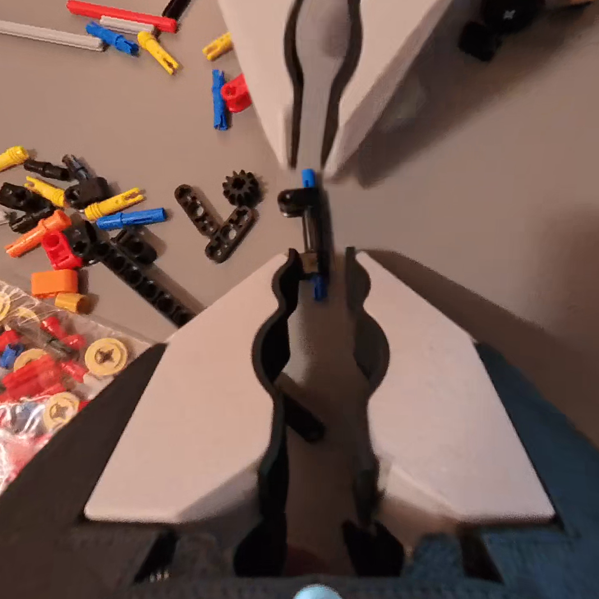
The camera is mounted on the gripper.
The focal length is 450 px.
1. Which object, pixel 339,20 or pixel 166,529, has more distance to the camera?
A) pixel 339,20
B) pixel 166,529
A
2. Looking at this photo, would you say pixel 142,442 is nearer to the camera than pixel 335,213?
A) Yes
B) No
A
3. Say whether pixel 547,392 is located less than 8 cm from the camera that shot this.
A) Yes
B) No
B
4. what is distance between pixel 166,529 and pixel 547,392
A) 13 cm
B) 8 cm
A
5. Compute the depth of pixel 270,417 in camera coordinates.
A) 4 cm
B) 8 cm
B
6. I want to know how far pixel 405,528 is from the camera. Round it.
7 cm
